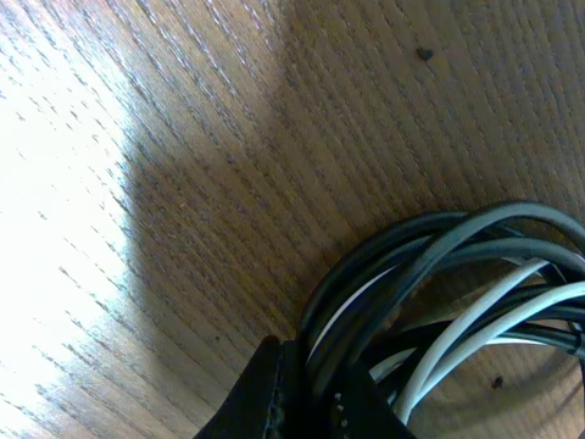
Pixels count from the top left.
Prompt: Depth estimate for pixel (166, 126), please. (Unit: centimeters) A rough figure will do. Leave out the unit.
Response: 8

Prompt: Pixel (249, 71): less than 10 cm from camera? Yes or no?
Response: yes

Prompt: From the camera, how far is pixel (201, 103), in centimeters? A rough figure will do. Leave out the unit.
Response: 8

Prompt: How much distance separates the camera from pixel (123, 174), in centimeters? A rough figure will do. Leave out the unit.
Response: 8

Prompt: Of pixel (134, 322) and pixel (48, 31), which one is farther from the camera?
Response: pixel (134, 322)

